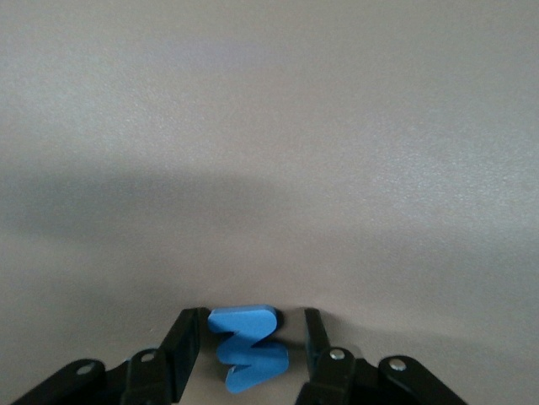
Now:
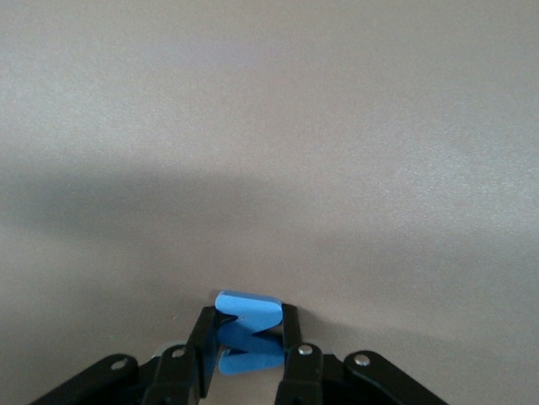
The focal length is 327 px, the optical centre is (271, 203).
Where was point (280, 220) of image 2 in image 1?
[259, 225]
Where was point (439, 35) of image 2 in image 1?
[415, 46]
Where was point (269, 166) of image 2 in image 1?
[249, 173]
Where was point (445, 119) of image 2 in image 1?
[422, 127]
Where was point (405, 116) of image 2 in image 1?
[382, 125]
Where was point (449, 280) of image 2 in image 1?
[425, 287]
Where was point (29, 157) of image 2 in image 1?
[24, 162]
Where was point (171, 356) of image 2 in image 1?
on the gripper
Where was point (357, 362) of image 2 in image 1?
on the gripper
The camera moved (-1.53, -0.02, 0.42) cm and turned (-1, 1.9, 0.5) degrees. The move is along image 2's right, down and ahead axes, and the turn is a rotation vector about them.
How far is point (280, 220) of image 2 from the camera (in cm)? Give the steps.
Match in image 1: (259, 225)
Lens distortion: small
Without the rotation = (259, 225) rotated by (1, -1.9, -0.5) degrees = (248, 219)
Parallax in x = 248 - 280 = -32 px
Pixels from centre = 248 - 271 = -23 px
Depth = (focal length · move right - pixels from centre · move ahead) / parallax = (327 · (-1.53) - (-23) · 0.42) / (-32) = (-500.31 - (-9.66)) / (-32) = -490.65 / (-32) = 15.3 cm
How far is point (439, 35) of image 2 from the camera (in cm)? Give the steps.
Match in image 1: (415, 46)
Lens distortion: small
Without the rotation = (415, 46) rotated by (1, -1.9, -0.5) degrees = (402, 40)
Parallax in x = 402 - 439 = -37 px
Pixels from centre = 402 - 271 = 131 px
Depth = (focal length · move right - pixels from centre · move ahead) / parallax = (327 · (-1.53) - 131 · 0.42) / (-37) = (-500.31 - 55.02) / (-37) = -555.33 / (-37) = 15.0 cm
